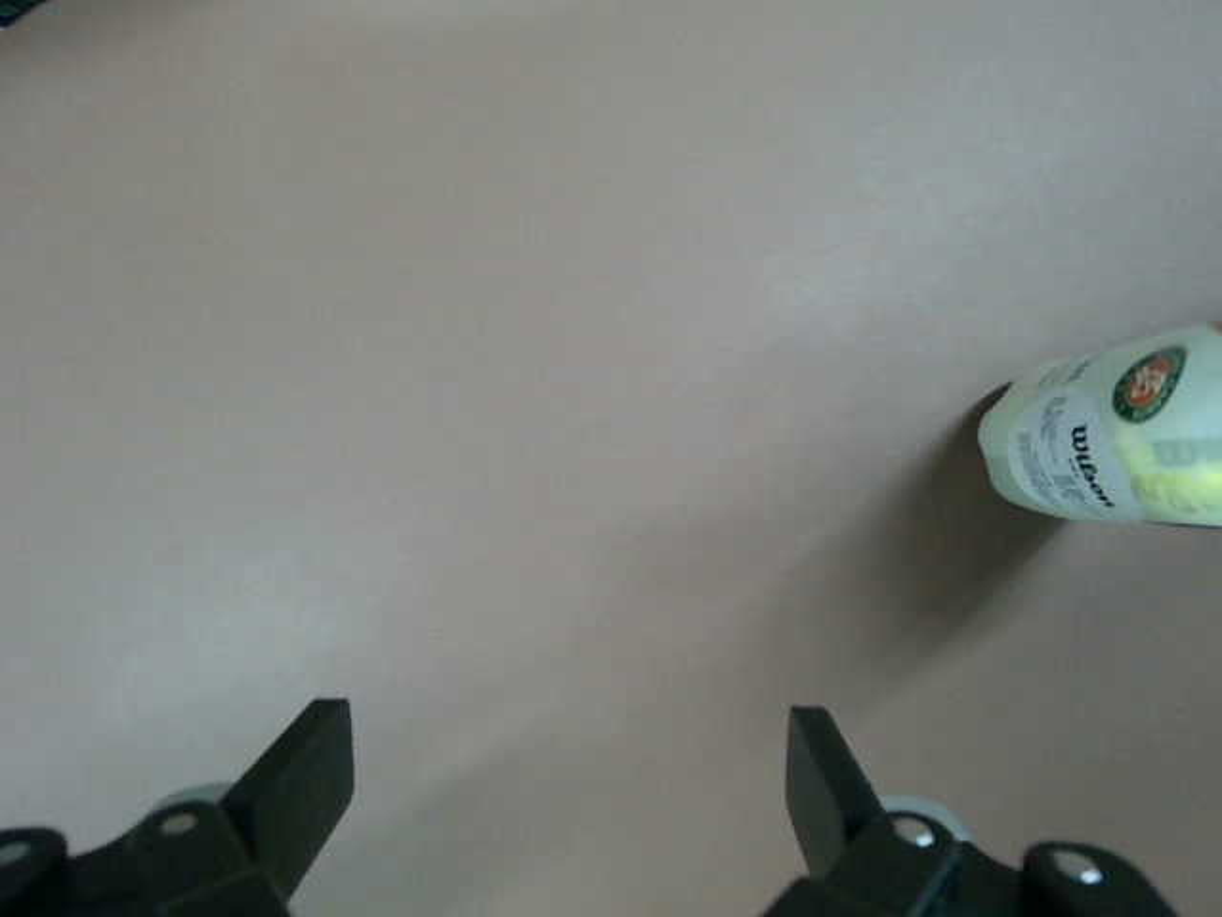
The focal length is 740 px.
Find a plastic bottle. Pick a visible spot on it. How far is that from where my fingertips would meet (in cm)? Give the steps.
Where the fingertips would meet: at (570, 746), depth: about 16.4 cm
Plastic bottle: at (1110, 438), depth: about 26.5 cm
Ahead = object depth - fingertip depth = 26.5 - 16.4 = 10.1 cm
Right of the fingertips: about 18.9 cm
Down from the fingertips: about -7.2 cm
Straight-line distance = sqrt(ahead^2 + right^2 + down^2) = sqrt(10.1^2 + 18.9^2 + (-7.2)^2) = 22.6 cm
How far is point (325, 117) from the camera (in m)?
0.36
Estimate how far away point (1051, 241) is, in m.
0.37
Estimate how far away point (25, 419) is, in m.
0.36
